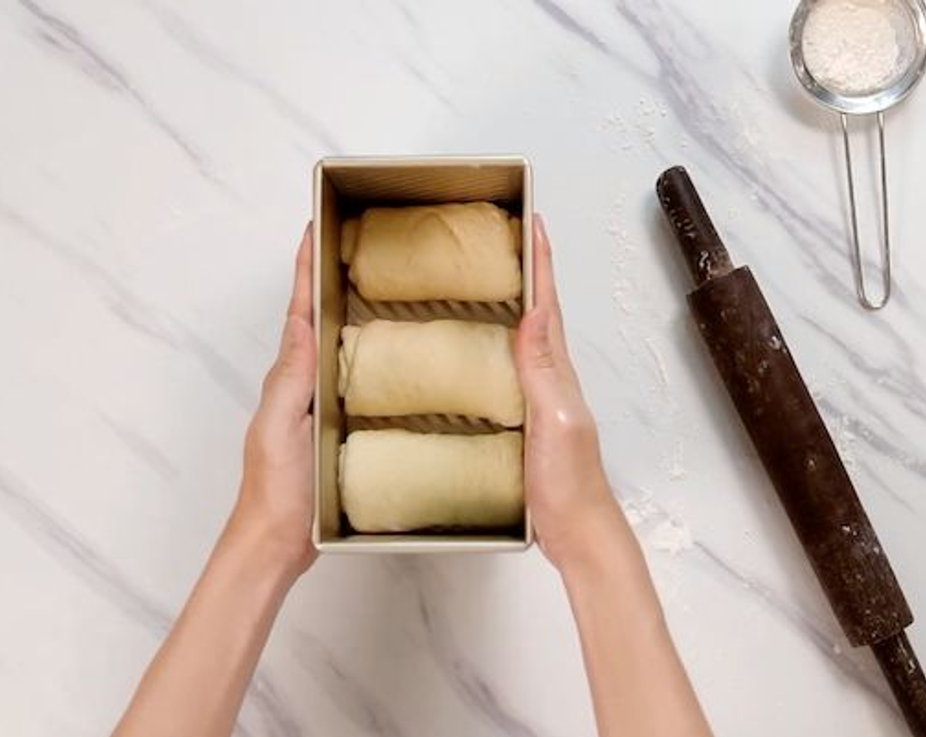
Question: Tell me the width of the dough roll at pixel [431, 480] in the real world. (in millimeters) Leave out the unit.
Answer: 51

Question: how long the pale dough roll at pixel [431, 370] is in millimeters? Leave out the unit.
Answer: 101

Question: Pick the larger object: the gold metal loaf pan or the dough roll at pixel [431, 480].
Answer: gold metal loaf pan

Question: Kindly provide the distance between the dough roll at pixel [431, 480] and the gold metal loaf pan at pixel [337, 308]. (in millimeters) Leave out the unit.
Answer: 119

